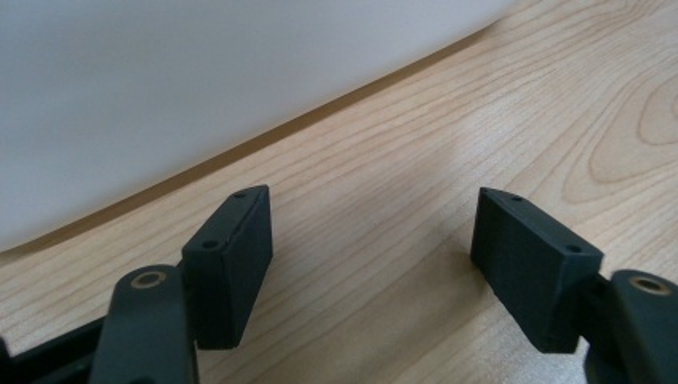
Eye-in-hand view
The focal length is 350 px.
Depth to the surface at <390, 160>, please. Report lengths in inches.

Roughly 4.9 inches.

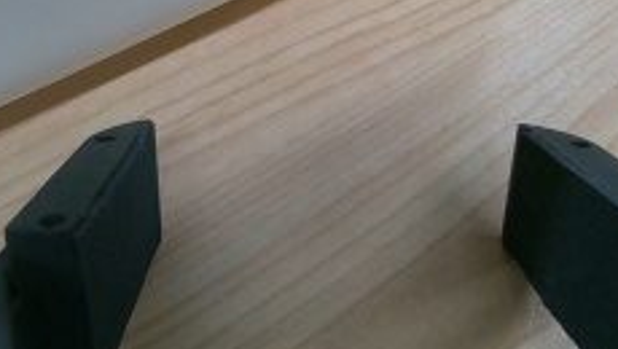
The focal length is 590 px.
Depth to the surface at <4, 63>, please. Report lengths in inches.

Roughly 3.8 inches.

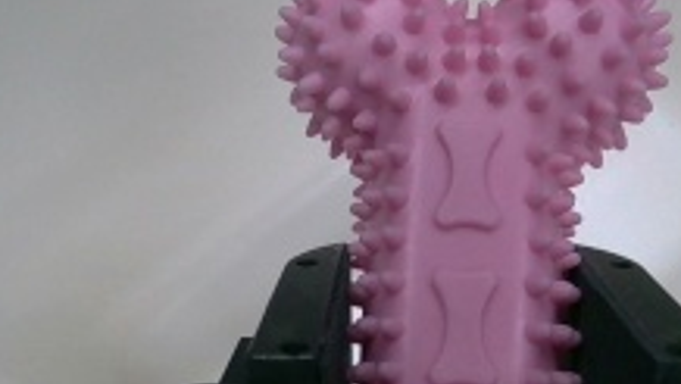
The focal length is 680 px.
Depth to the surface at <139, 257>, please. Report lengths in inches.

Roughly 9.4 inches.

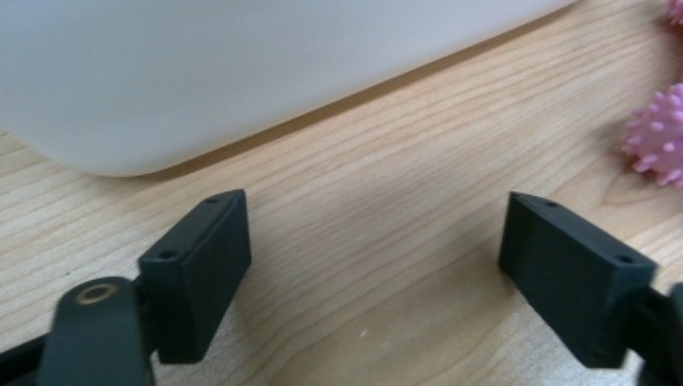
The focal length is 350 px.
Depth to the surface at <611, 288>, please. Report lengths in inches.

Roughly 2.4 inches.

